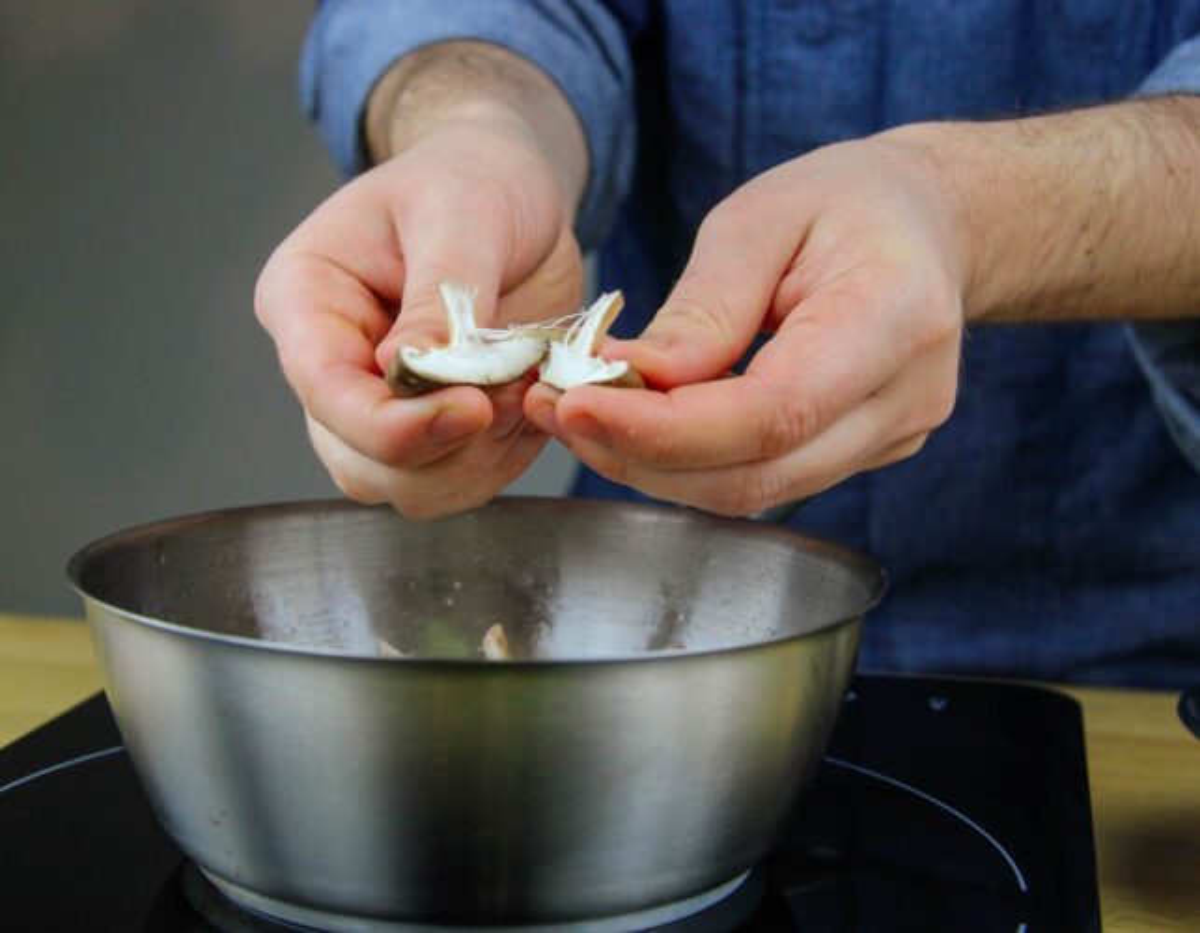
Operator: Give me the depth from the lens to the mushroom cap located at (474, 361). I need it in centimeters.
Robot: 63.6
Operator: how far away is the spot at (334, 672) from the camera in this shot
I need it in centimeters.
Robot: 57.3
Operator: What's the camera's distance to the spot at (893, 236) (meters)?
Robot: 0.664
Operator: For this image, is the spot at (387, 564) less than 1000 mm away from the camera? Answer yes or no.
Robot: yes
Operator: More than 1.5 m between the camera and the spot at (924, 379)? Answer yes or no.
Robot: no
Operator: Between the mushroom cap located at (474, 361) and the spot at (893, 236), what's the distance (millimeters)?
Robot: 122
